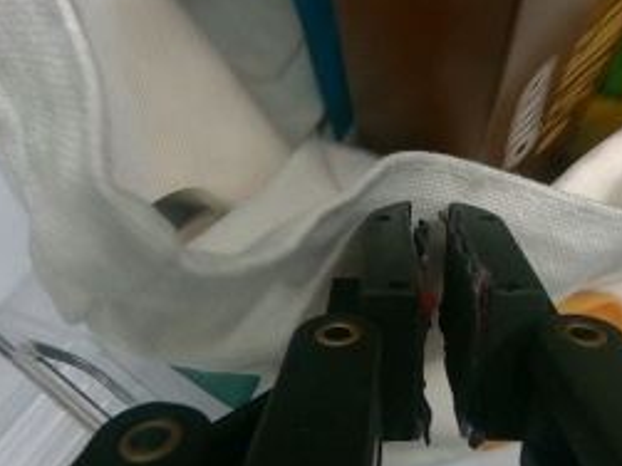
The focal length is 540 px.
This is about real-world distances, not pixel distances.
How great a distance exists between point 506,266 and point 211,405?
0.14 m

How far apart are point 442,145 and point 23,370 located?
6.75 inches

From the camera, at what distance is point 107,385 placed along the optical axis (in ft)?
0.65

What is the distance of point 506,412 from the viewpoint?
0.08 m

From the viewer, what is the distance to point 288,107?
0.20 meters

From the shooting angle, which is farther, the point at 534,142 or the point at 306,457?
the point at 534,142

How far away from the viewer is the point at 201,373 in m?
0.18

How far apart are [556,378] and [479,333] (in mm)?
15

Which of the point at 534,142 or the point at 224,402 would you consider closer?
the point at 534,142

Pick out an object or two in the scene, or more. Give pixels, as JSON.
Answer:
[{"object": "bag", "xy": [263, 202]}]

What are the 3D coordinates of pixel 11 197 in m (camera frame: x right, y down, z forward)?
(-0.123, -0.015, 0.239)

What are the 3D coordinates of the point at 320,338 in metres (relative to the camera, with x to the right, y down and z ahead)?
(0.001, 0.014, 0.071)

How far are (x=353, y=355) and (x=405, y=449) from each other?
0.11m

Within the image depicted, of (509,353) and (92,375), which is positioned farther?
(92,375)

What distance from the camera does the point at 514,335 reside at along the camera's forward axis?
0.07m

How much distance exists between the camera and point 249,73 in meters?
0.20

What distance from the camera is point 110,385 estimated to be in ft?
0.65

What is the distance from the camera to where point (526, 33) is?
0.09 metres
